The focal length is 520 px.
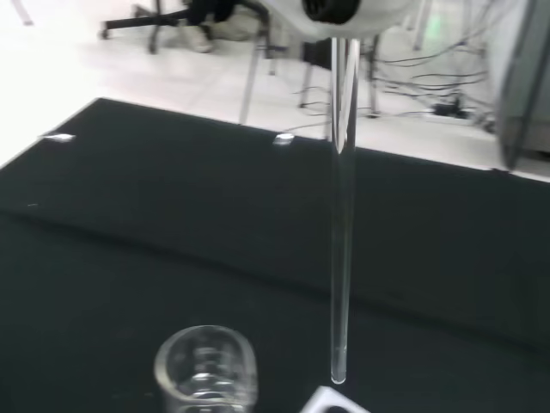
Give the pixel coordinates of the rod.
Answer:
[341, 216]

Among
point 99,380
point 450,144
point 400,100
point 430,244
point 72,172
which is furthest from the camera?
point 400,100

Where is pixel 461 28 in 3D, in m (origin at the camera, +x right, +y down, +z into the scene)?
(1.213, -1.182, 3.506)

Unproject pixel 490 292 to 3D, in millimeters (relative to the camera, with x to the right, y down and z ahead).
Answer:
(239, 97, 596)

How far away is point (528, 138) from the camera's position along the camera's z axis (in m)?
2.10

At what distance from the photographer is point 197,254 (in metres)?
0.62

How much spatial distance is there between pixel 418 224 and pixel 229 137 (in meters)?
0.34

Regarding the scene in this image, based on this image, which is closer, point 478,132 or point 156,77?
point 478,132

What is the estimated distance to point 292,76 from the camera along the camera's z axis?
2.92 meters

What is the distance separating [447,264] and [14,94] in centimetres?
251.9

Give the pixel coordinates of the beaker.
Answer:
[206,379]

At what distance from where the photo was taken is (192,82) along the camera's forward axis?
2.80 m

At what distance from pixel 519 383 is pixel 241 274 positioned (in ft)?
0.98

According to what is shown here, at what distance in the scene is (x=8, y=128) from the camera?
7.564 feet

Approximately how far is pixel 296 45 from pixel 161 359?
3.06 meters

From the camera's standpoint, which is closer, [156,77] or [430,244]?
[430,244]

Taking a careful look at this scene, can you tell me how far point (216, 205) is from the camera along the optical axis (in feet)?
2.29

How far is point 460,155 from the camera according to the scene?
90.95 inches

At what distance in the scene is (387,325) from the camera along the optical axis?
0.55 m
